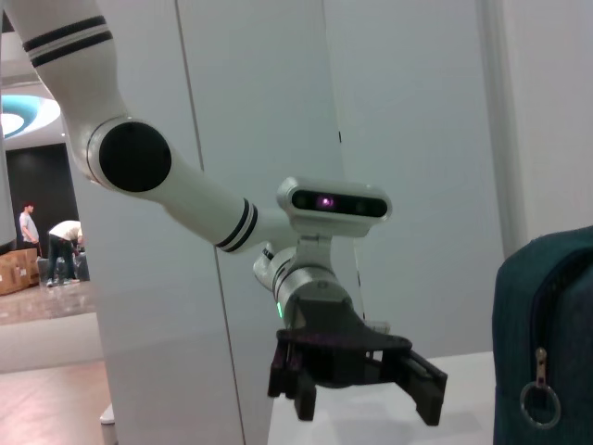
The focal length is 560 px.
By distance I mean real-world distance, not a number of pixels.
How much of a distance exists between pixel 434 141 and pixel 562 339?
110.9 centimetres

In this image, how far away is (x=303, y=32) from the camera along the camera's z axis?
144.5 centimetres

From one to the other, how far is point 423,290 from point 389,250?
5.51 inches

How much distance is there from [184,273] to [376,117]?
0.69 metres

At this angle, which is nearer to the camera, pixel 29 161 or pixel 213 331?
pixel 213 331

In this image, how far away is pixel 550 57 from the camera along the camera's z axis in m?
1.10

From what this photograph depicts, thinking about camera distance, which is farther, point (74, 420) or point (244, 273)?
point (74, 420)

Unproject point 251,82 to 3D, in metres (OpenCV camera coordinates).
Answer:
(-0.135, -0.374, 1.487)

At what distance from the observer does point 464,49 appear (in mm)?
1364

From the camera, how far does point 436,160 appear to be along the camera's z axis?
1.42 metres

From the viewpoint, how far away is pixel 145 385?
5.422 feet

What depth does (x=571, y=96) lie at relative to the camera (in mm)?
1035

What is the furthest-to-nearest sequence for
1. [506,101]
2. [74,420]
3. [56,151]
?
[56,151]
[74,420]
[506,101]

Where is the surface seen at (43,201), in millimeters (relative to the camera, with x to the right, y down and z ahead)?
(-2007, -176, 4381)

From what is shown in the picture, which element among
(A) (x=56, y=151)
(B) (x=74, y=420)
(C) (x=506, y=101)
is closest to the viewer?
(C) (x=506, y=101)

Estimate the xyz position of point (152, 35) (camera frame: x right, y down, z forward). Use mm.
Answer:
(-399, -502, 1503)

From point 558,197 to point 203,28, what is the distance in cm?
96.4

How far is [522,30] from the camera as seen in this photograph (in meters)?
1.23

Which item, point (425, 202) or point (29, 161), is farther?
point (29, 161)

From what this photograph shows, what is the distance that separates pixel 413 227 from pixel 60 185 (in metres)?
3.61

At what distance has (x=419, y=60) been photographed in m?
1.39

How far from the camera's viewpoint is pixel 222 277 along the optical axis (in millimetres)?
1583

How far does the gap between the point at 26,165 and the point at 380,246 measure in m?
3.74
